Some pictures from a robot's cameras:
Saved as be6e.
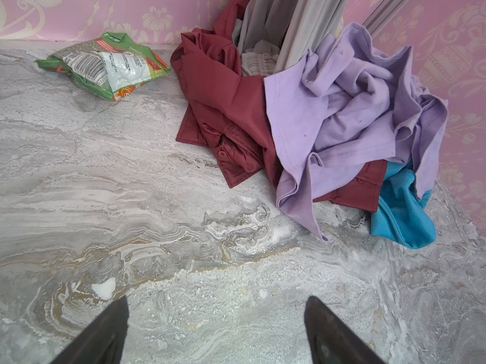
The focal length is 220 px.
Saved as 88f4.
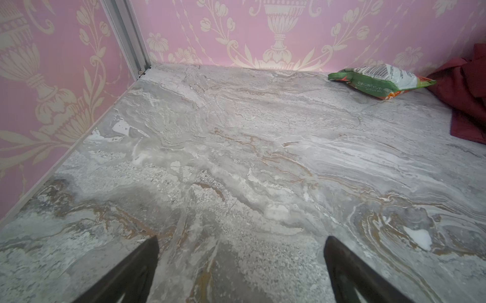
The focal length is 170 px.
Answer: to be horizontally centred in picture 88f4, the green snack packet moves left.
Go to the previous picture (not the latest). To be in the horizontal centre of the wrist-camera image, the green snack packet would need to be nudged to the right.
